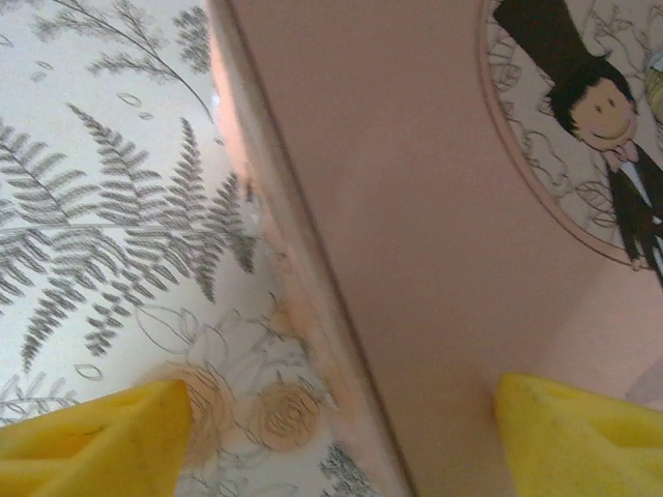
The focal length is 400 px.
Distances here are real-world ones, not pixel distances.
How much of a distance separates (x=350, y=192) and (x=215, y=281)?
9.4 centimetres

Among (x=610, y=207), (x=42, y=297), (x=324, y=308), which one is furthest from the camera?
(x=42, y=297)

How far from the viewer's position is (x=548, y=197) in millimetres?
108

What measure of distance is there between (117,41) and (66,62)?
0.022m

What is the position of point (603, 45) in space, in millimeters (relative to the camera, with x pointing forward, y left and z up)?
(120, -81, 61)

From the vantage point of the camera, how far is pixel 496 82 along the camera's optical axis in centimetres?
10.8

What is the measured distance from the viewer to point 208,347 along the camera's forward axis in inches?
6.32

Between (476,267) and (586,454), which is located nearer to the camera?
(586,454)

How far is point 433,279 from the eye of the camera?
0.095m

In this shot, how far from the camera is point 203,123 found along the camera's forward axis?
6.87 inches

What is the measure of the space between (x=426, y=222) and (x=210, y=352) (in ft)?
0.351

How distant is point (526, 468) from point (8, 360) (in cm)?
16.7

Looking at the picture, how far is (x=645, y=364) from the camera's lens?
11.0 centimetres

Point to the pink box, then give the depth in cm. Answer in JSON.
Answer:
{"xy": [414, 237], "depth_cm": 9.5}

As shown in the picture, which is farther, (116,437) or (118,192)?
(118,192)

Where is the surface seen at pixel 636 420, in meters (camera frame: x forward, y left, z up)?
(0.070, -0.053, -0.030)

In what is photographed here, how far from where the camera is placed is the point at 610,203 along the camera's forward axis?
114 mm

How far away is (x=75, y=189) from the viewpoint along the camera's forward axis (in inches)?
6.19
